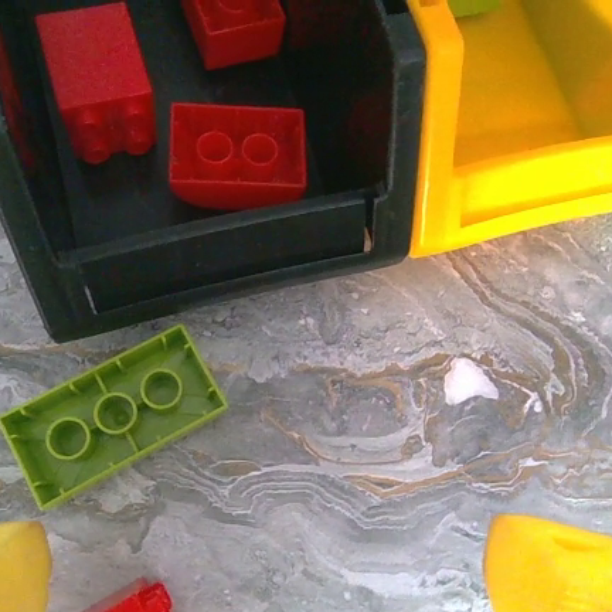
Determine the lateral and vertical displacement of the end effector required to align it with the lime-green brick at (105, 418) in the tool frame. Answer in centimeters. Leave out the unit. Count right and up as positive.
(-5.0, -2.7)
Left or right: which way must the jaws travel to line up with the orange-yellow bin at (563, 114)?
right
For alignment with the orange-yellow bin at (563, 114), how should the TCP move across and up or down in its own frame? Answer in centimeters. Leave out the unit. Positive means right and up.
(13.2, 5.7)
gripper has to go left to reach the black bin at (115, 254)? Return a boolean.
True
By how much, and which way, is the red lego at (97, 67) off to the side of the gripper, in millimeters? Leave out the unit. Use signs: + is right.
-57
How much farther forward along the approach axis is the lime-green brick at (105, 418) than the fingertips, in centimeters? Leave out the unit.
8.0
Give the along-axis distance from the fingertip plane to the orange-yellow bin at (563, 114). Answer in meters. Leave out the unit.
0.195
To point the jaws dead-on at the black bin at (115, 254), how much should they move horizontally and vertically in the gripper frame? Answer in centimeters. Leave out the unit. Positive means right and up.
(-4.3, 2.5)
